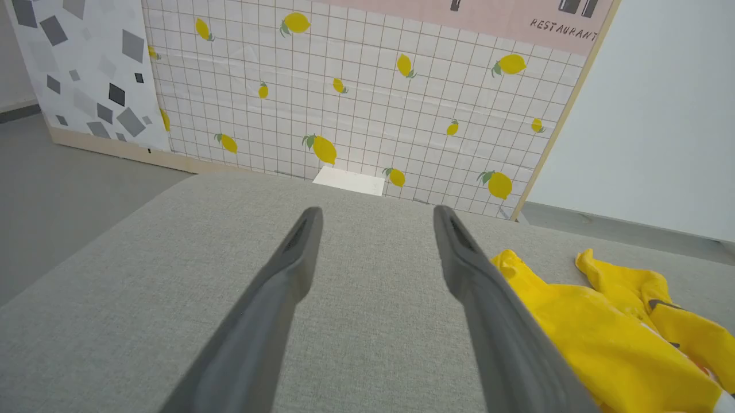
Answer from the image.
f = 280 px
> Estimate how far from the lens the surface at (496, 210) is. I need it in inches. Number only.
37.4
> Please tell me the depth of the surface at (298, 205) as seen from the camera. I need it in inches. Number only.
14.9
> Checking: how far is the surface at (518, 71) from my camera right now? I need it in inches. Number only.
29.0
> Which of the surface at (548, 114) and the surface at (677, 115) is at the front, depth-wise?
surface at (548, 114)
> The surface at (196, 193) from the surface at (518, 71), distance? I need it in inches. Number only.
31.5
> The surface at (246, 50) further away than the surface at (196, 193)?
yes
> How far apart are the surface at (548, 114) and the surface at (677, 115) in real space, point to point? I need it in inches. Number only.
22.0
